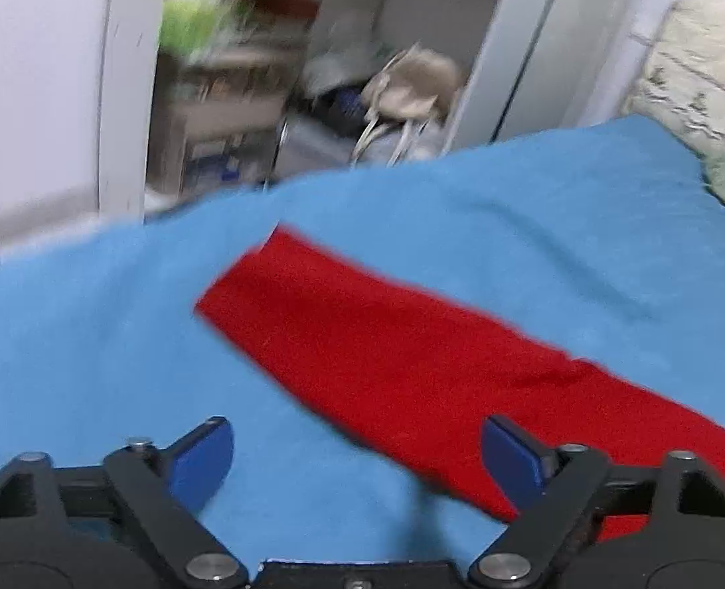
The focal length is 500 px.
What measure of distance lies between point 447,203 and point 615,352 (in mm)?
161

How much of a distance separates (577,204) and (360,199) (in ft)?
0.78

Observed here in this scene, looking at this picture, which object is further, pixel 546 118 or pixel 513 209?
pixel 546 118

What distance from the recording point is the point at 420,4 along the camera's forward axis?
874mm

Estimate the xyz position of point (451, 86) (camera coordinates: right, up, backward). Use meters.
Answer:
(0.152, 0.359, -0.791)

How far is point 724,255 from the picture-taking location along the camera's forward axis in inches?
22.98

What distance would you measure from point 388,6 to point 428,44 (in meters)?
0.15

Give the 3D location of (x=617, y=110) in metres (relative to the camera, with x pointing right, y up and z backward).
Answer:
(0.859, 0.630, -1.432)

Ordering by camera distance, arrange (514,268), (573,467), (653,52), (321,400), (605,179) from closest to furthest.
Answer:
(573,467)
(321,400)
(514,268)
(605,179)
(653,52)

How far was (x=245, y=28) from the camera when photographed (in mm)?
776

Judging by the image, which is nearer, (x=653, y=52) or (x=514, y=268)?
(x=514, y=268)

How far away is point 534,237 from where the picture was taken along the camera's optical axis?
1.190ft

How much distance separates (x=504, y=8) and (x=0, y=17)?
779 millimetres

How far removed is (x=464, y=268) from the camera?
0.31m

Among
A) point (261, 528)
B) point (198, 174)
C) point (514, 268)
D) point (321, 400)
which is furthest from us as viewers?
point (198, 174)

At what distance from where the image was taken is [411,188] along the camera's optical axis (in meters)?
0.36

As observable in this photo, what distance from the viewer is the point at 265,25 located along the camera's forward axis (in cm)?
80.8

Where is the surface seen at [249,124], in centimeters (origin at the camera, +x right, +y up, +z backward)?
(-20.9, 32.0, -87.3)

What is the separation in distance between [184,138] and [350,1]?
46.3cm

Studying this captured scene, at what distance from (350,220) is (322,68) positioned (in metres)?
0.69

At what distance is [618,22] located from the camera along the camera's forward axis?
1331 millimetres

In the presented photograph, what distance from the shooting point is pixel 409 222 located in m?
0.33

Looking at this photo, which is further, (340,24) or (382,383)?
(340,24)
